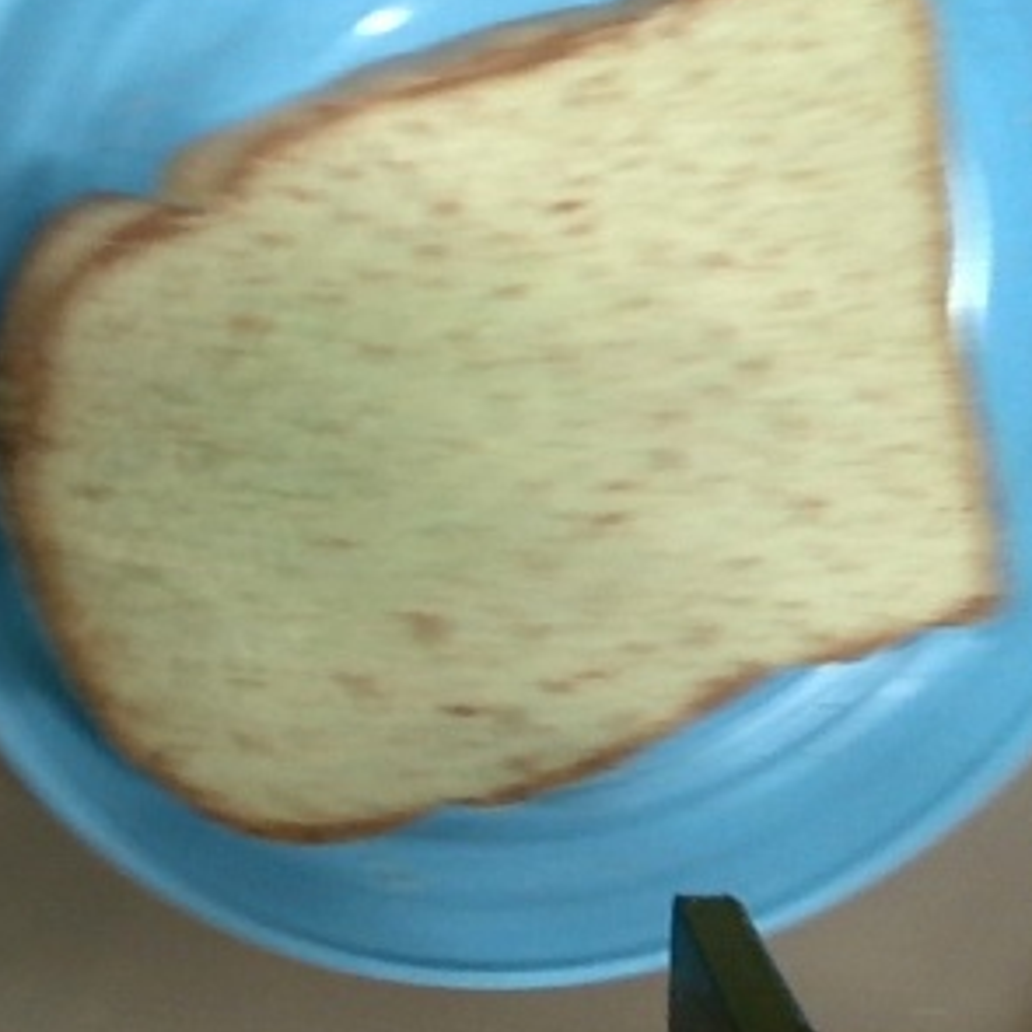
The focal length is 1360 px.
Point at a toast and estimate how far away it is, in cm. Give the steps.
Pixel: (533, 379)
Endpoints: (29, 584), (945, 256)
Apparent size = √((945 - 29)² + (584 - 256)²) = 973 px
Real size ≈ 13.6 cm
Distance = focal length · real size / apparent size = 1360 · 13.6 / 973 = 19.0 cm
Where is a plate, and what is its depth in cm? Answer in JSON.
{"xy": [57, 50], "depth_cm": 17.0}
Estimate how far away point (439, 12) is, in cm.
18.8
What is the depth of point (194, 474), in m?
0.180
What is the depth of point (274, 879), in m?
0.214
